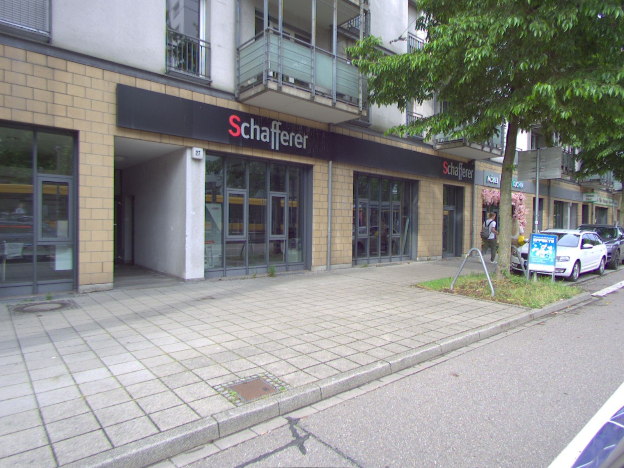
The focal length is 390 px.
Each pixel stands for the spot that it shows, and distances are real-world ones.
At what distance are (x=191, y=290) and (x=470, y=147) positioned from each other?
1178cm

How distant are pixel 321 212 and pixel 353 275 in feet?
7.02

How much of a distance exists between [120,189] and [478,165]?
14598 millimetres

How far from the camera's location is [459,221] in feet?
55.8

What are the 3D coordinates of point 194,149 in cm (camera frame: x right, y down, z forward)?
(-265, -182, 866)

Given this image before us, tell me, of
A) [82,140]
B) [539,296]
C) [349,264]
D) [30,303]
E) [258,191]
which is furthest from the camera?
[258,191]

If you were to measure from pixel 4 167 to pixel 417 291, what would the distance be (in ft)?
37.1

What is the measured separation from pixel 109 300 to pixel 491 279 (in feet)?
26.8

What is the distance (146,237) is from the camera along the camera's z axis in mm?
10828

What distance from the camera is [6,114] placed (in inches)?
255

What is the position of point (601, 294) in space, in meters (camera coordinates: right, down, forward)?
(6.84, 1.38, 9.21)

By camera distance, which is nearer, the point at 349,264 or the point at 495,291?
the point at 495,291

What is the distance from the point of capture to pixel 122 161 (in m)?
11.0

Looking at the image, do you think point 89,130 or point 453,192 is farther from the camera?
point 453,192

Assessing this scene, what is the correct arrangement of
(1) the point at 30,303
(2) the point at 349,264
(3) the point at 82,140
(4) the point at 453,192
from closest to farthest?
(1) the point at 30,303, (3) the point at 82,140, (2) the point at 349,264, (4) the point at 453,192

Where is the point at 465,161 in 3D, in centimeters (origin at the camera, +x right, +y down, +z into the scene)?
(654, -298, 1649)

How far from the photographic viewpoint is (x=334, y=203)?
1162 cm

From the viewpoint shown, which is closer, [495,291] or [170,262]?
[495,291]

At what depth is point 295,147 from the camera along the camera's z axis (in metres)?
10.4

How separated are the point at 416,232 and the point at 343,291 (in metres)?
7.60

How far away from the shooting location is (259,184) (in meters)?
19.9

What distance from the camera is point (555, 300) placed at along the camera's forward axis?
7747mm

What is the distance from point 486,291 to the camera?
8.35 meters
